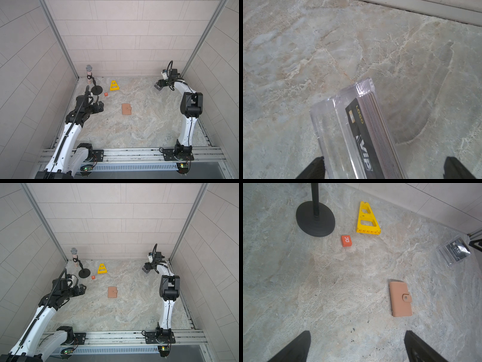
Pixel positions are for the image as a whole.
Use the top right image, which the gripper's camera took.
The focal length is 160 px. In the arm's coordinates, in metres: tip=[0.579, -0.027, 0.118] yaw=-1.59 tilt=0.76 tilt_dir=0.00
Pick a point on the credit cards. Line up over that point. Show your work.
Credit cards: pixel (365, 149)
Where the gripper would land: (382, 159)
Error right in the picture: about -0.015 m
Error up in the picture: about 0.006 m
Picture right, in the arm's axes = (cos(yaw), sin(yaw)) = (cos(-1.59), sin(-1.59)) = (-0.019, -1.000)
Picture up, in the arm's axes = (-sin(yaw), cos(yaw)) = (1.000, -0.019)
Move = error right * picture right + error up * picture up = -0.015 * (-0.019, -1.000) + 0.006 * (1.000, -0.019) = (0.006, 0.015) m
Goal = tip + move = (0.579, -0.027) + (0.006, 0.015) = (0.585, -0.012) m
Distance to move = sqrt(0.006^2 + 0.015^2) = 0.016 m
Lined up already (within 0.02 m)? 0.016 < 0.02, so yes
